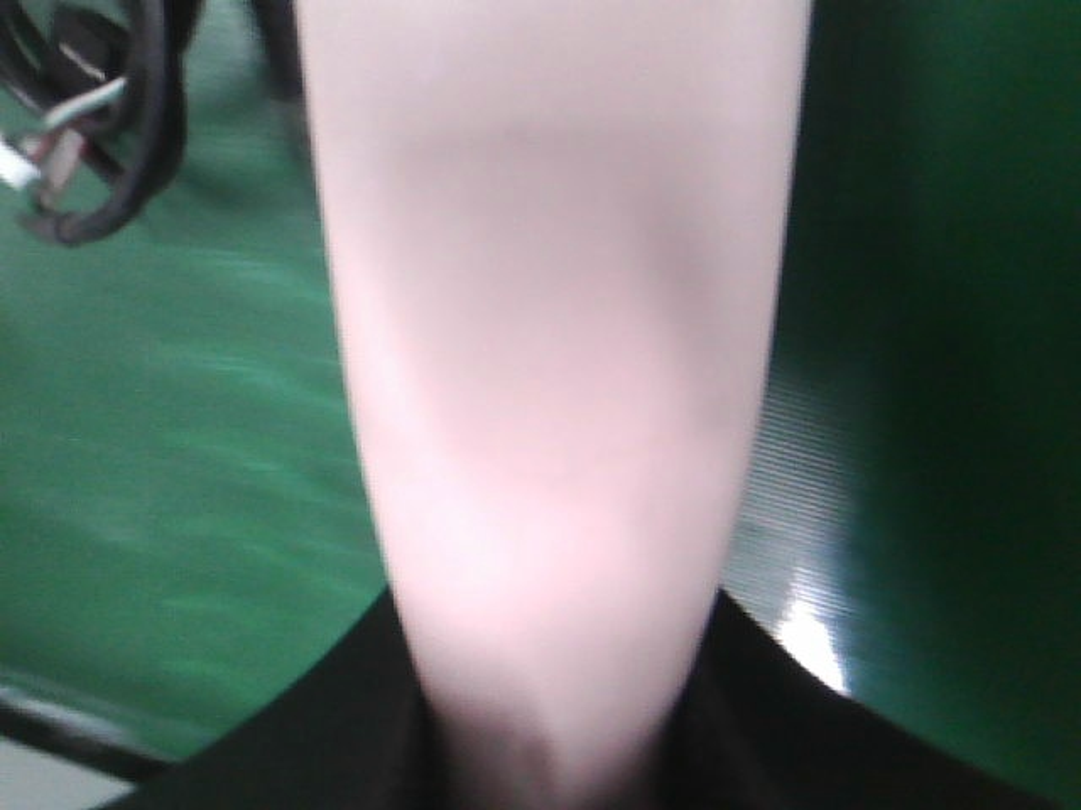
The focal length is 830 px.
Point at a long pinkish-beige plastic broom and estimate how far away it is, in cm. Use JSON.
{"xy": [558, 338], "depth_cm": 7.5}
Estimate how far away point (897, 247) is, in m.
0.122
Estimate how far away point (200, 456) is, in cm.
16.0
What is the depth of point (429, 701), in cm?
8.3
